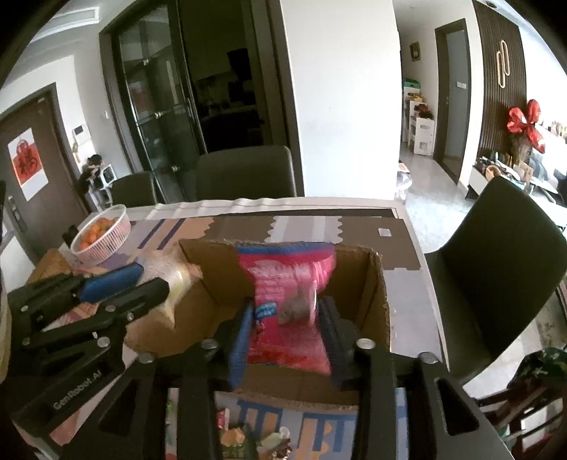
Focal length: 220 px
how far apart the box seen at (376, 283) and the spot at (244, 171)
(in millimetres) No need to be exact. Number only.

609

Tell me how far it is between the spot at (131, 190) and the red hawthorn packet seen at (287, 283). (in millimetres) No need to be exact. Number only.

964

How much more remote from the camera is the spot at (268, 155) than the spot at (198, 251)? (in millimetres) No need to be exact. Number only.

403

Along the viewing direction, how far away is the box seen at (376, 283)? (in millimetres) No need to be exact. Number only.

187

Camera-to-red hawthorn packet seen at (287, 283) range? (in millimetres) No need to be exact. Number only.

113

